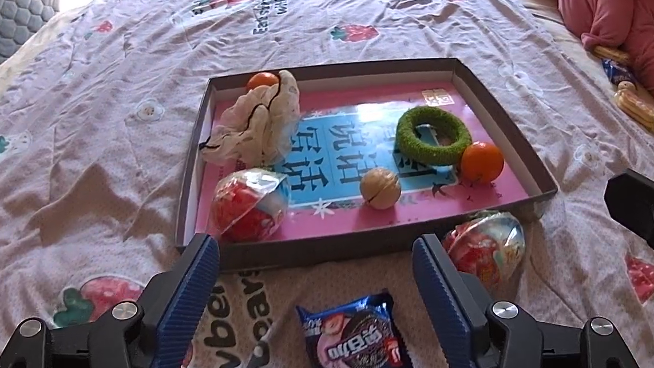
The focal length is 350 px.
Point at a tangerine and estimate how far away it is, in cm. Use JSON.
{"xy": [482, 161], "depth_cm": 27.5}
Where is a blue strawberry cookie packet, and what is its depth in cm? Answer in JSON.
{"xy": [354, 341], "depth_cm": 19.1}
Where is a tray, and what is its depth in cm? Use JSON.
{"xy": [354, 104], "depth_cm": 38.9}
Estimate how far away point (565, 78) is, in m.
0.434
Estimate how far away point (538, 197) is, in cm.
24.3
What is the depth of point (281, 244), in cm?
22.9
